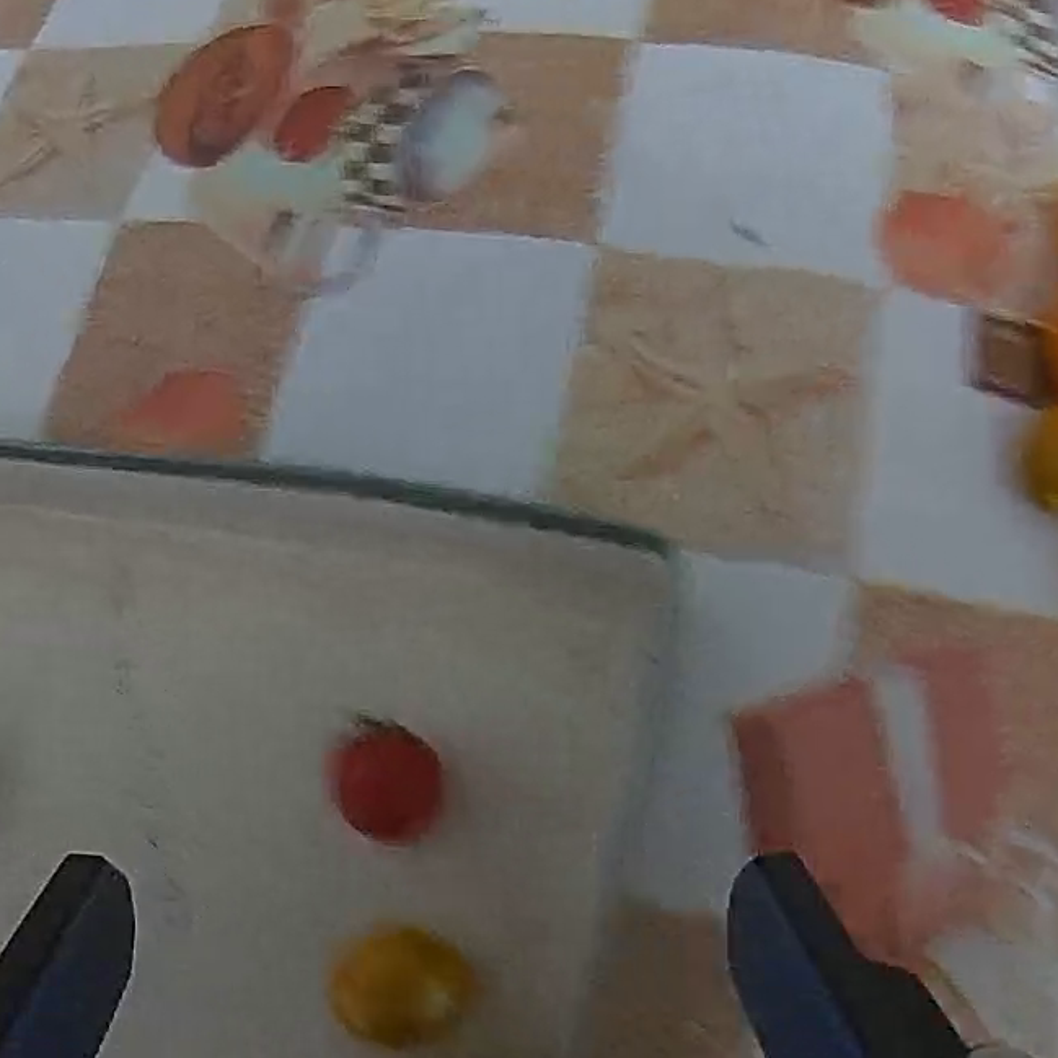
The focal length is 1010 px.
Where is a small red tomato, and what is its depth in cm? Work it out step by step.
Pixel: (383, 776)
Edge pixels: (341, 742), (433, 823)
Apparent span = √((433 - 341)² + (823 - 742)²) = 123 px
Physical span ≈ 2.1 cm
Depth = focal length × physical span / apparent span = 1010 × 2.1 / 123 = 17.2 cm
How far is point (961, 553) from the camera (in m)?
0.17
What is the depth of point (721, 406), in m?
0.19
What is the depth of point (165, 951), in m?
0.19
